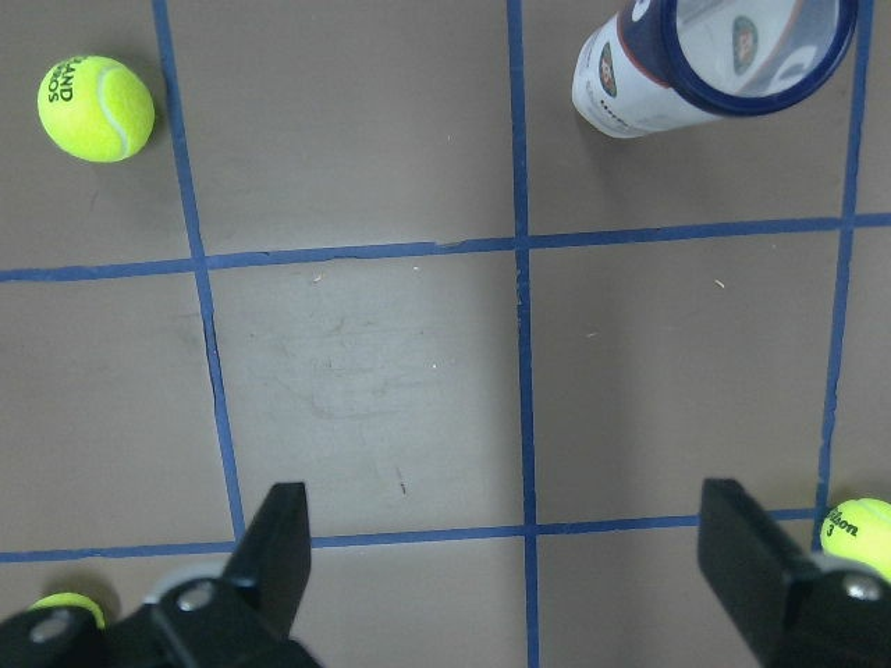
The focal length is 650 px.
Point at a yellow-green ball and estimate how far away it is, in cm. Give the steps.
Location: (93, 105)
Endpoints: (96, 56), (96, 160)
Span in pixels = 160 - 56 = 104 px
Actual span ≈ 6.4 cm
Depth = focal length · actual span / span in pixels = 650 · 6.4 / 104 = 40.0 cm
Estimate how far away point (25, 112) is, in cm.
45.3
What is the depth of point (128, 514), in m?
0.53
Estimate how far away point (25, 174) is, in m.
0.46
